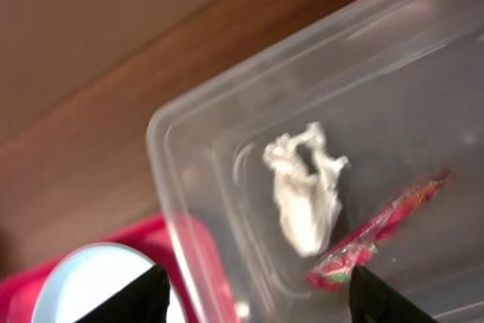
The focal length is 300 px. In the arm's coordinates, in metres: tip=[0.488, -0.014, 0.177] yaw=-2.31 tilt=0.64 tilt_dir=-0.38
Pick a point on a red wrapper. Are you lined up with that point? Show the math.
Red wrapper: at (353, 252)
Where the gripper would land if lowered straight down: (308, 242)
Gap right in the image ≈ 0.034 m
Gap up in the image ≈ -0.007 m
Image right, in the arm's axes = (cos(yaw), sin(yaw)) = (cos(-2.31), sin(-2.31)) = (-0.674, -0.739)
Image up, in the arm's axes = (-sin(yaw), cos(yaw)) = (0.739, -0.674)
Move = gap right × image right + gap up × image up = 0.034 × (-0.674, -0.739) + (-0.007) × (0.739, -0.674) = (-0.028, -0.020) m
Goal = tip + move = (0.488, -0.014) + (-0.028, -0.020) = (0.460, -0.034) m
Length of the move = √((-0.028)² + (-0.020)²) = 0.034 m
Lined up (within 0.02 m)? 0.034 ≥ 0.02, so no
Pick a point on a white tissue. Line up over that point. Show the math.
White tissue: at (306, 199)
Where the gripper would land if lowered straight down: (308, 242)
Gap right in the image ≈ -0.001 m
Gap up in the image ≈ 0.034 m
Image right, in the arm's axes = (cos(yaw), sin(yaw)) = (cos(-2.31), sin(-2.31)) = (-0.674, -0.739)
Image up, in the arm's axes = (-sin(yaw), cos(yaw)) = (0.739, -0.674)
Move = gap right × image right + gap up × image up = -0.001 × (-0.674, -0.739) + 0.034 × (0.739, -0.674) = (0.026, -0.022) m
Goal = tip + move = (0.488, -0.014) + (0.026, -0.022) = (0.514, -0.036) m
Length of the move = √(0.026² + (-0.022)²) = 0.034 m
Lined up to begin with (within 0.02 m)? 0.034 ≥ 0.02, so no
